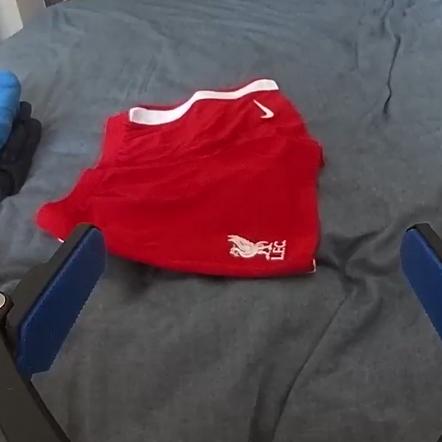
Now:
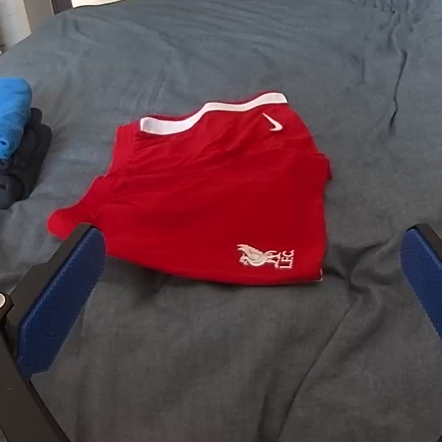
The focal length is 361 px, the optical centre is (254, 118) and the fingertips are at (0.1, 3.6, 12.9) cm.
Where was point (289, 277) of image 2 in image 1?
[281, 268]
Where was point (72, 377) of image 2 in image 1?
[63, 374]
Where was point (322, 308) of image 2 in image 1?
[316, 300]
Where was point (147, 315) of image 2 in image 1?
[136, 310]
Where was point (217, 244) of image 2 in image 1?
[208, 236]
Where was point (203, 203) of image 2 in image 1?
[194, 193]
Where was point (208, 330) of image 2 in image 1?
[199, 324]
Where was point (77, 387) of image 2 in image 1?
[68, 384]
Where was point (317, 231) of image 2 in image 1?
[310, 220]
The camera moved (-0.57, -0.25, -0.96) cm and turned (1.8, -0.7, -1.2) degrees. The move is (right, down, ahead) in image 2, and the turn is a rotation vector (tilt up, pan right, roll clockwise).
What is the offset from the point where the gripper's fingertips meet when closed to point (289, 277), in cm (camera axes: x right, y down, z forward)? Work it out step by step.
In image 1: (281, 268)
Lens distortion: too large to triangulate
Depth: about 25.7 cm
Right of the camera: about 2.7 cm
Down from the camera: about 12.2 cm
Offset = (right, down, depth) - fingertips = (2.7, 12.2, 25.7) - (0.1, 3.6, 12.9) = (2.6, 8.6, 12.8) cm
Would closing now pinch that exact spot? no
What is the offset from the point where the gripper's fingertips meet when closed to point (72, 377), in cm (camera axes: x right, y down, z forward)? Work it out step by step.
In image 1: (63, 374)
Lens distortion: too large to triangulate
Depth: about 18.8 cm
Right of the camera: about -13.3 cm
Down from the camera: about 19.0 cm
Offset = (right, down, depth) - fingertips = (-13.3, 19.0, 18.8) - (0.1, 3.6, 12.9) = (-13.4, 15.4, 5.9) cm
Would closing now pinch that exact spot? no
